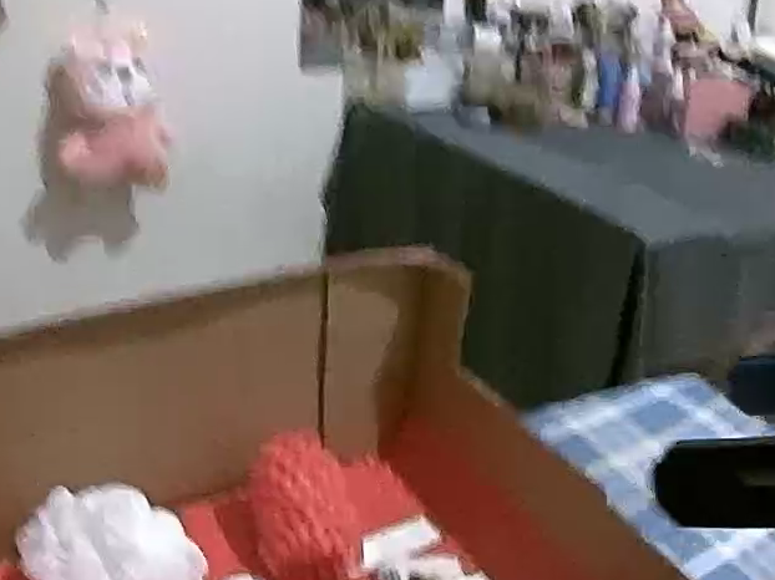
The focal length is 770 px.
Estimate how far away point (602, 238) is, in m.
0.829
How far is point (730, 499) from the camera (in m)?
0.136
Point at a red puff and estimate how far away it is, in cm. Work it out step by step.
Location: (309, 527)
Edges: (254, 521), (350, 503)
Apparent span = √((350 − 254)² + (521 − 503)²) = 98 px
Physical span ≈ 5.2 cm
Distance from the camera = focal length × physical span ÷ apparent span = 770 × 5.2 ÷ 98 = 40.9 cm
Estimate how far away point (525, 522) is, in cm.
40.8
